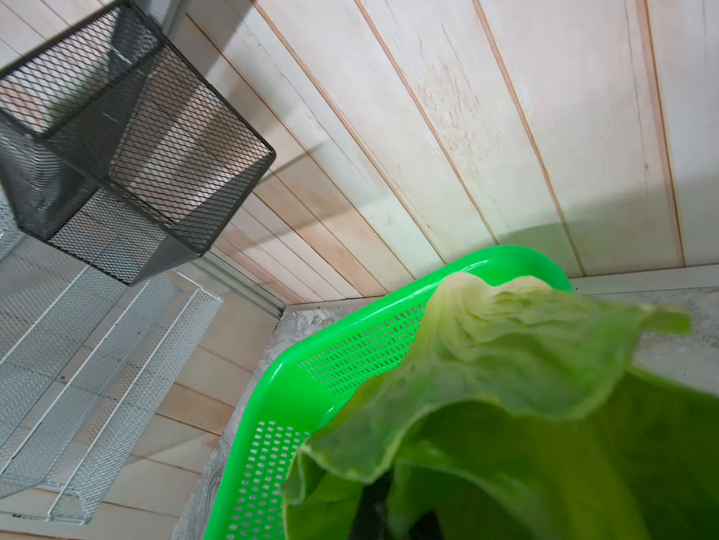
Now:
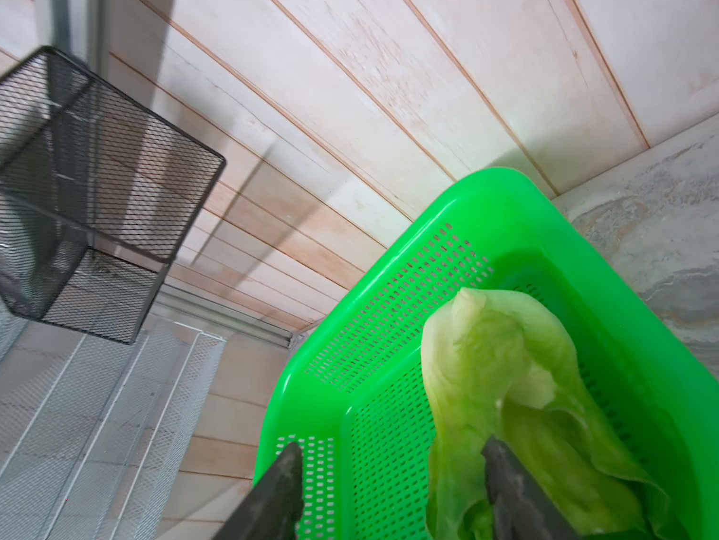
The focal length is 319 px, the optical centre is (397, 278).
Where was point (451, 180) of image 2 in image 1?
[488, 231]
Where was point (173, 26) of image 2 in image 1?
[257, 7]
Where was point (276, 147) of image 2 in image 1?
[325, 147]
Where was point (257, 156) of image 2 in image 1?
[303, 148]
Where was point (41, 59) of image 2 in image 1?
[116, 11]
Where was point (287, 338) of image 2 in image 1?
[280, 309]
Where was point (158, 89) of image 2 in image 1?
[221, 57]
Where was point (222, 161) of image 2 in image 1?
[271, 153]
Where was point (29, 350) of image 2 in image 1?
[26, 261]
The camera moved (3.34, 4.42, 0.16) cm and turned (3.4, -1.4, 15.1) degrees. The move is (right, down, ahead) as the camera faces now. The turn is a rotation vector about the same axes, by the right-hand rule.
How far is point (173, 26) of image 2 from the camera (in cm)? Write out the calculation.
Same point in image 1: (257, 7)
Lens distortion: small, but non-square pixels can throw off triangulation
Estimated depth ≈ 25.6 cm
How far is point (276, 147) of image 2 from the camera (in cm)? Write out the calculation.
Same point in image 1: (325, 147)
Lens distortion: small, but non-square pixels can throw off triangulation
Estimated depth ≈ 33.6 cm
